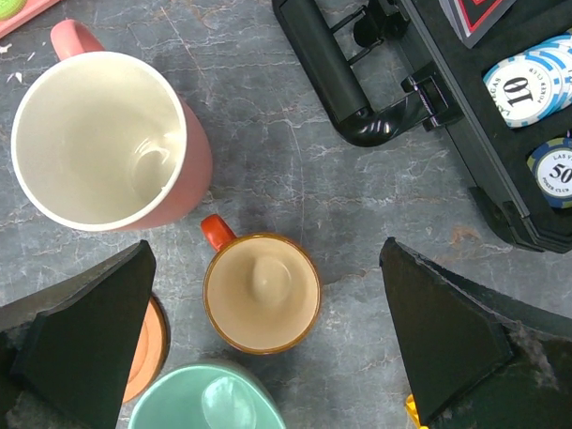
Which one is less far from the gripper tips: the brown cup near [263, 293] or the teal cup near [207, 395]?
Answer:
Go with the brown cup.
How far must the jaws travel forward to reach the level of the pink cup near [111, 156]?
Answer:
Something like 10.0 centimetres.
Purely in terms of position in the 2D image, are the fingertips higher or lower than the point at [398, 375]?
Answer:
The fingertips are higher in the 2D image.
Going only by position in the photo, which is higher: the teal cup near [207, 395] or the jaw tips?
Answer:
In the photo, the jaw tips appear higher than the teal cup near [207, 395].
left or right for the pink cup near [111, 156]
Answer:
Easy: left.
